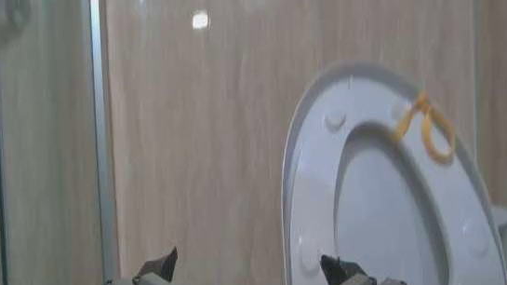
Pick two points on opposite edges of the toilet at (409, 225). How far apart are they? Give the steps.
Real size ~ 37.3 cm
Edges: (282, 230), (493, 222)
Size in pixels = sqrt((493 - 282)**2 + (230 - 222)**2) = 211 px
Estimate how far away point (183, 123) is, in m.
0.82
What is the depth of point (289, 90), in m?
0.85
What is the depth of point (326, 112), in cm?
59.1
